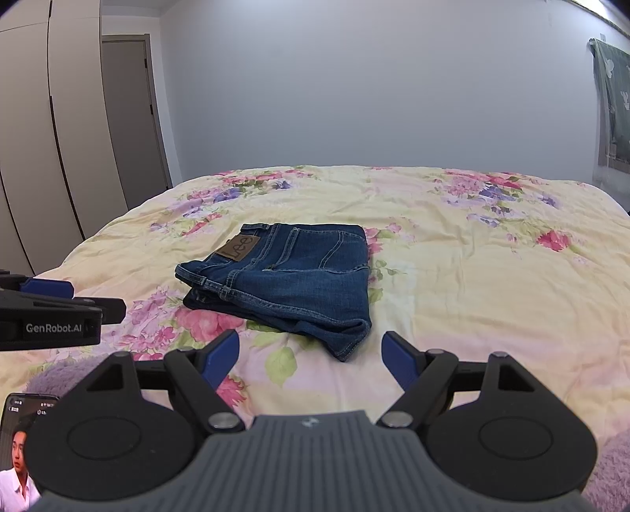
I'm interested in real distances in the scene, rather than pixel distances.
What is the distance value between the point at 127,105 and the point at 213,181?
201.1 centimetres

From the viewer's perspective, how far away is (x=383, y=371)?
286 millimetres

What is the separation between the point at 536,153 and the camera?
1487 millimetres

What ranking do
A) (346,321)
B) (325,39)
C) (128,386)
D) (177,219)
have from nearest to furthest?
(128,386) < (346,321) < (177,219) < (325,39)

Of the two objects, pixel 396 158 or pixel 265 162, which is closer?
pixel 396 158

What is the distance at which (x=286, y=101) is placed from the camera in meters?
2.043

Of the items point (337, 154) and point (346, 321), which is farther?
point (337, 154)

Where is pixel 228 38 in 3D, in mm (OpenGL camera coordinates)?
(-714, 1947, -1909)

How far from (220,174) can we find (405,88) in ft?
4.531

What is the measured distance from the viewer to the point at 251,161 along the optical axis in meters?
2.432

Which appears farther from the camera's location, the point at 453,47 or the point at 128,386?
the point at 453,47

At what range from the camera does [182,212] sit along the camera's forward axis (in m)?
0.783

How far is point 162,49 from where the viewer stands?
2146 millimetres

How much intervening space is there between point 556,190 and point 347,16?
1839 millimetres

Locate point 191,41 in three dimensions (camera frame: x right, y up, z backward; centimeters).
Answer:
(-113.4, 211.1, -201.9)

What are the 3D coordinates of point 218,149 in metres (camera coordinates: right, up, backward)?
(-0.864, 1.085, -2.506)

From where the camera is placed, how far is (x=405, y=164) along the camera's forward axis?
1.919 meters

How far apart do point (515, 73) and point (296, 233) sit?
78.86 inches

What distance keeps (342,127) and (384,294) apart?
190.3 centimetres

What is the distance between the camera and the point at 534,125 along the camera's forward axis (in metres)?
1.405

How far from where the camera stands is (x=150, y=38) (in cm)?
197.2

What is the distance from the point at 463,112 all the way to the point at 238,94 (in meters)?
1.785

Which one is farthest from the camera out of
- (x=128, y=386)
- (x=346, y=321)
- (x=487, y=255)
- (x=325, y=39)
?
(x=325, y=39)
